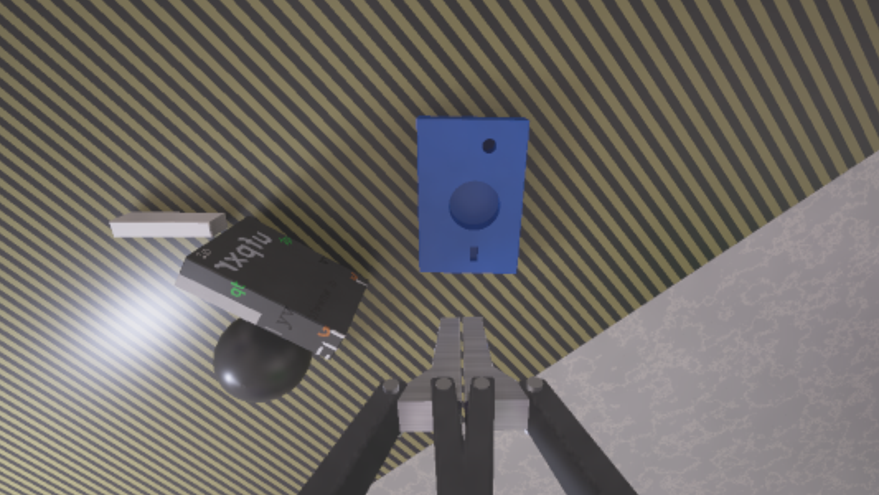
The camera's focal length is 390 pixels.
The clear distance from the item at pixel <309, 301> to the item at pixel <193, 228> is 0.01 m.
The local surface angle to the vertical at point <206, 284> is 90°.
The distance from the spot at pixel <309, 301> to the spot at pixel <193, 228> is 0.10 m.
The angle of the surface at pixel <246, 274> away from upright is 0°.
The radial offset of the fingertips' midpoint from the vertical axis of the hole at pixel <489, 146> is 0.05 m.
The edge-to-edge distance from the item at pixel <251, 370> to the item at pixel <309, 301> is 0.02 m.
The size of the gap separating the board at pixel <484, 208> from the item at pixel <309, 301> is 0.04 m.
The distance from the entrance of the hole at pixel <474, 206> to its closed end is 0.01 m.
